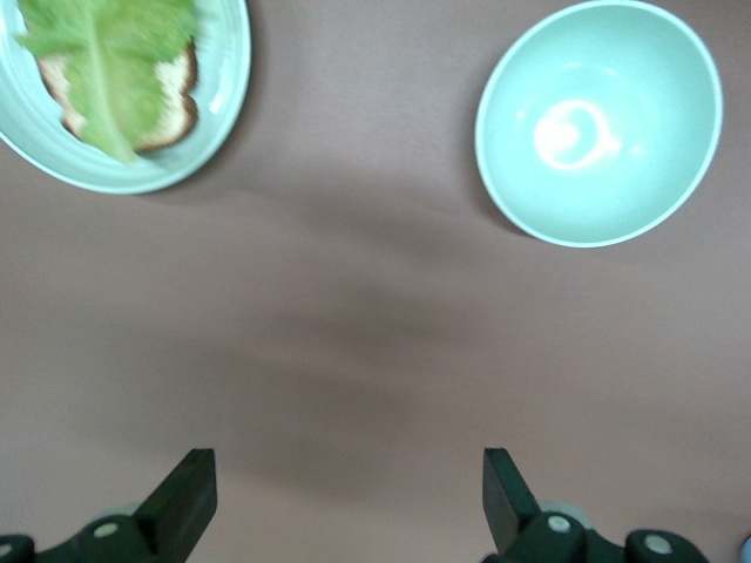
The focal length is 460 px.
Q1. Is the plate @ (32, 129) left or right of the robot hand?
A1. left

Q2. Is the gripper more to the left than the mint-green bowl @ (599, 128) is?
A2. yes

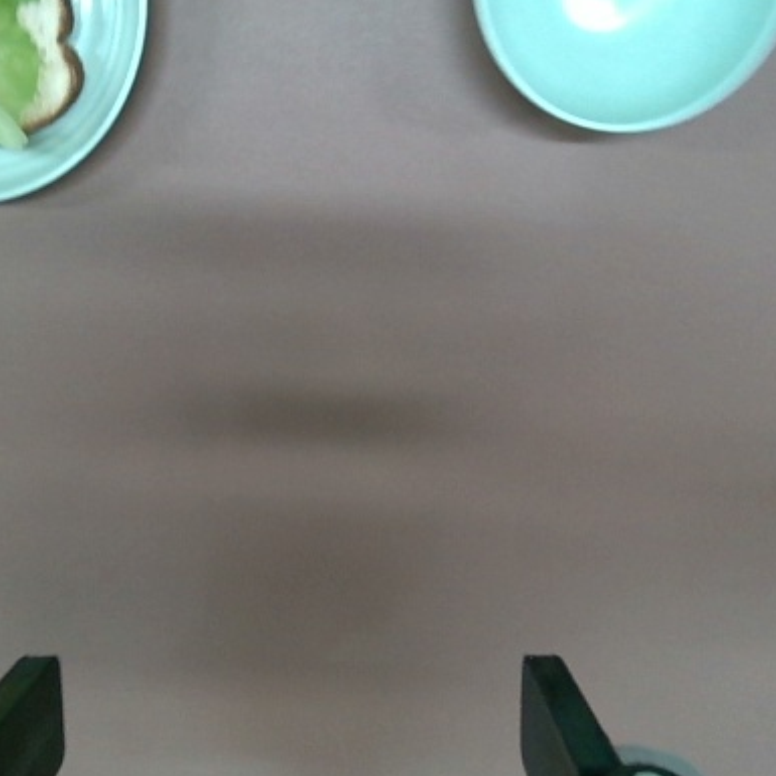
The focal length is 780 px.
Q3. Is the mint-green bowl @ (633, 1) left or right of the robot hand?
A3. right

